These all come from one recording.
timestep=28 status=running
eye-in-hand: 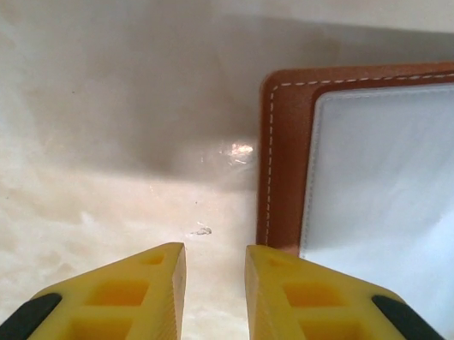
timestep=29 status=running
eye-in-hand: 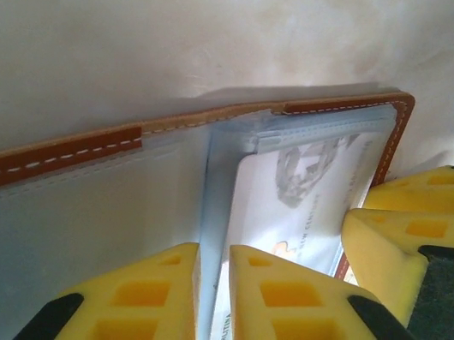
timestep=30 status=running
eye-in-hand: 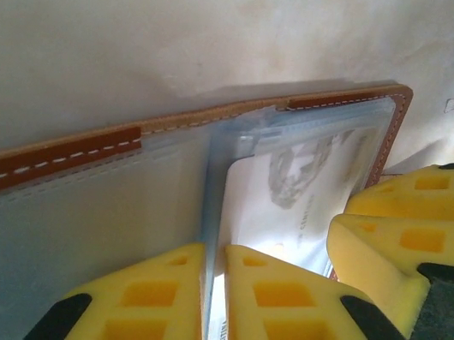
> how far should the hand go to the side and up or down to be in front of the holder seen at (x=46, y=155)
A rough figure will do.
3 cm left; 4 cm up
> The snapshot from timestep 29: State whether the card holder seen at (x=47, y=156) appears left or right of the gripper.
left
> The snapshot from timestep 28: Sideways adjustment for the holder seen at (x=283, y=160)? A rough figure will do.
2 cm right
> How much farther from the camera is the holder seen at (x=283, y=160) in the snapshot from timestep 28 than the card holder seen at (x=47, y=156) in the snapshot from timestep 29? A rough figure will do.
3 cm
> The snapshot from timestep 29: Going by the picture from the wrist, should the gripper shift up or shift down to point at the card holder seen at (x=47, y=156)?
up
